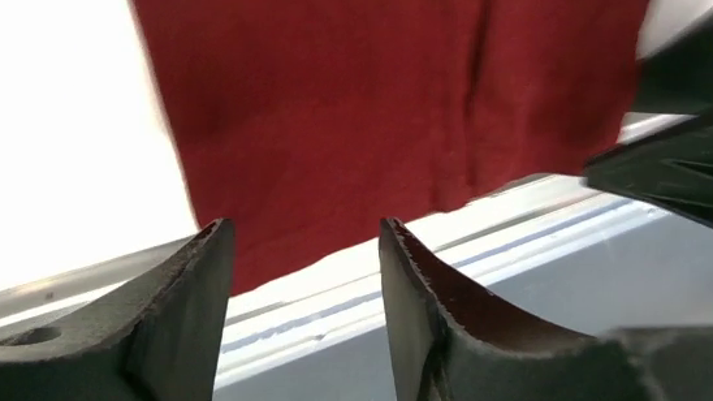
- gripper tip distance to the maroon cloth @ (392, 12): 9.1 cm
